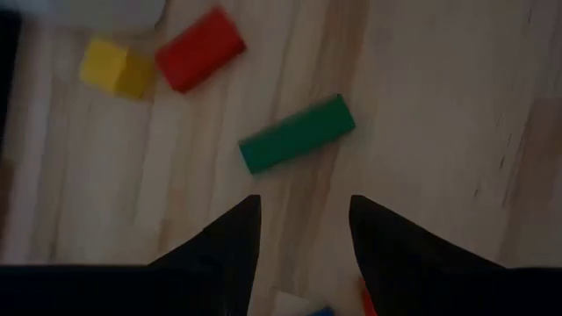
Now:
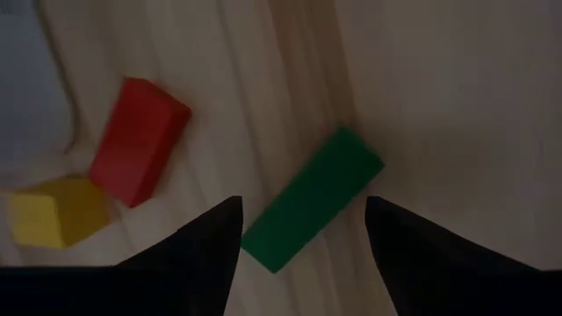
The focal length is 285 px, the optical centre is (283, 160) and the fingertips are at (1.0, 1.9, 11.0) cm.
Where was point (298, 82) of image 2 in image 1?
[324, 61]
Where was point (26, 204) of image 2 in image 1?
[105, 52]
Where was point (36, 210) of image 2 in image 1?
[110, 58]
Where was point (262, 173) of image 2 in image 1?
[275, 104]
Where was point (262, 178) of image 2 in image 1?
[274, 109]
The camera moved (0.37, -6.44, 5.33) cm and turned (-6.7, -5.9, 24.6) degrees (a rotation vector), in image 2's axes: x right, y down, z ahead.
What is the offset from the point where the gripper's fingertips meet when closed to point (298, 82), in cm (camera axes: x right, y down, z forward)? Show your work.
Match in image 1: (324, 61)
Lens distortion: small
Without the rotation = (324, 61) rotated by (6.7, 5.9, -24.6) degrees = (301, 6)
Parallax in y = 6 - 82 = -76 px
Pixels from centre = 6 - 160 = -154 px
Depth = (focal length · move down - pixels from centre · move ahead) / parallax = (285 · (-6.44) - (-154) · 5.33) / (-76) = (-1835.4 - (-820.82)) / (-76) = -1014.58 / (-76) = 13.3 cm
Right of the camera = (x - centre x) · depth / focal length = (298 - 283) · 13.3 / 285 = 0.7 cm
Down from the camera = (y - centre y) · depth / focal length = (82 - 160) · 13.3 / 285 = -3.6 cm
Offset = (right, down, depth) - fingertips = (0.7, -3.6, 13.3) - (1.0, 1.9, 11.0) = (-0.3, -5.5, 2.3) cm
Is that point where the fingertips would close? no
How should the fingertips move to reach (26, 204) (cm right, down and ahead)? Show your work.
Match in image 1: (105, 52)
Lens distortion: small
Without the rotation = (105, 52) rotated by (6.7, 5.9, -24.6) degrees = (104, 99)
Parallax in y = 99 - 204 = -105 px
Pixels from centre = 99 - 160 = -61 px
Depth = (focal length · move down - pixels from centre · move ahead) / parallax = (285 · (-6.44) - (-61) · 5.33) / (-105) = (-1835.4 - (-325.13)) / (-105) = -1510.27 / (-105) = 14.4 cm
Right of the camera = (x - centre x) · depth / focal length = (26 - 283) · 14.4 / 285 = -13.0 cm
Down from the camera = (y - centre y) · depth / focal length = (204 - 160) · 14.4 / 285 = 2.2 cm
Offset = (right, down, depth) - fingertips = (-13.0, 2.2, 14.4) - (1.0, 1.9, 11.0) = (-14.0, 0.3, 3.4) cm
Is that point where the fingertips would close? no
